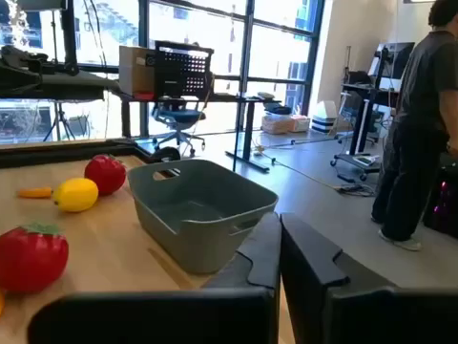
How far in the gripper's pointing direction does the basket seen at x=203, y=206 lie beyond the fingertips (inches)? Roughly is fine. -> 15 inches more.
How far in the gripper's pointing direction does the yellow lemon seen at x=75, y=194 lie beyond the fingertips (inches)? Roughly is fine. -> 13 inches more.
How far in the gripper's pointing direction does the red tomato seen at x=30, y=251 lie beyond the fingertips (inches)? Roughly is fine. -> 6 inches more.
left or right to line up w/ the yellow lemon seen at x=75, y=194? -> I'd say left.
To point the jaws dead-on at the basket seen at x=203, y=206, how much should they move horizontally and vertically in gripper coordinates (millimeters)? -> In the end effector's frame, pointing the fingers straight at the basket seen at x=203, y=206 calls for a shift of 97 millimeters to the left and 185 millimeters down.
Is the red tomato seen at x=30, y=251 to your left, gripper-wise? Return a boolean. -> True
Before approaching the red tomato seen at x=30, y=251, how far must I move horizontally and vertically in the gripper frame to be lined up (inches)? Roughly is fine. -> The alignment correction needed for the red tomato seen at x=30, y=251 in the gripper's frame is 9 inches to the left and 5 inches down.
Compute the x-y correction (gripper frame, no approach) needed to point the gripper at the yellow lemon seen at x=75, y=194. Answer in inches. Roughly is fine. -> You'd move 11 inches to the left and 5 inches down.
